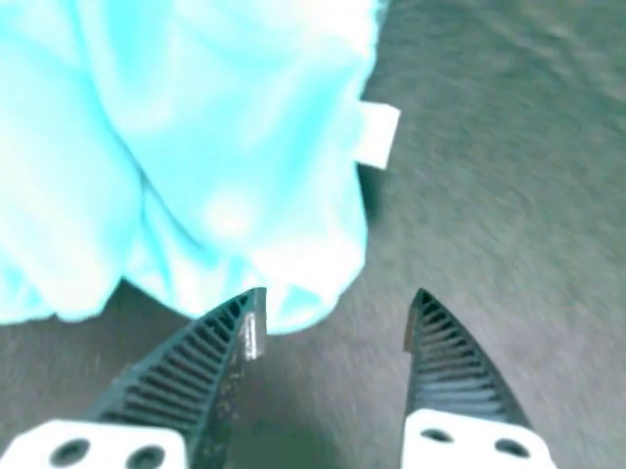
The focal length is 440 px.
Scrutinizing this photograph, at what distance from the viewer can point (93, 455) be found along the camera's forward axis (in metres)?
0.067

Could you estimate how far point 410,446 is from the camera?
0.072 metres

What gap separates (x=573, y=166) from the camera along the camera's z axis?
0.149 m

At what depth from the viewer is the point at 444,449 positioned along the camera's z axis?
0.071m

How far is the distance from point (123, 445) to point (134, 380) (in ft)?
0.057

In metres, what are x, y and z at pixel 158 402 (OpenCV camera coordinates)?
(-0.027, 0.032, 0.083)

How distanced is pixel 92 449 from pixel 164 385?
19mm

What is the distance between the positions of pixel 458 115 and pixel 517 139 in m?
0.021

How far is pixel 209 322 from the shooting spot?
10.9cm

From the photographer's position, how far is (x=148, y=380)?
3.40 inches

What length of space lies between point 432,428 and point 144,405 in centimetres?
5.1

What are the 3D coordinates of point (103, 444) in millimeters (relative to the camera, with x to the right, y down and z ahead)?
(-31, 33, 69)

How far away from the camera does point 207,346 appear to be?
0.325 feet

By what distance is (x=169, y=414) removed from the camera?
0.265 feet
